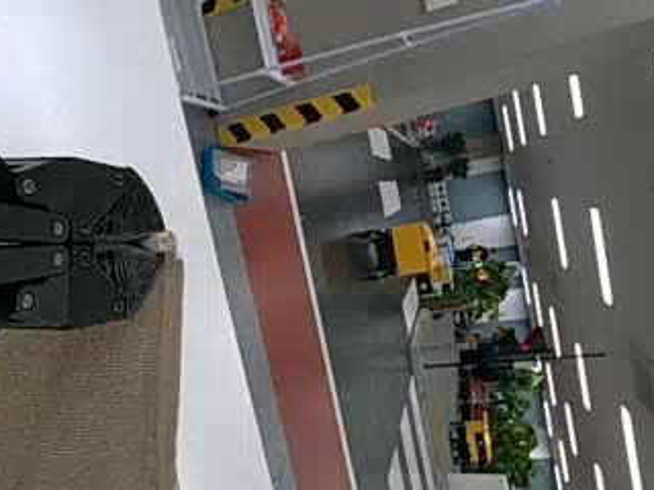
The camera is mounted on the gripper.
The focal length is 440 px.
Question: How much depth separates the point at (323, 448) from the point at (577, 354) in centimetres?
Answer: 479cm behind.

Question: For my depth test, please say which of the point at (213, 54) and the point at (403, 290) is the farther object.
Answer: Probably the point at (403, 290).

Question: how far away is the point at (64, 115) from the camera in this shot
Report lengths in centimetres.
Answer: I'd say 37cm.

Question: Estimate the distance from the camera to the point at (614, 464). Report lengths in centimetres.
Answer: About 680cm.

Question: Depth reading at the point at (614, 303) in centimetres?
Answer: About 555cm.

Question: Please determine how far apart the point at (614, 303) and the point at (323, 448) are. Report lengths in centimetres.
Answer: About 449cm.

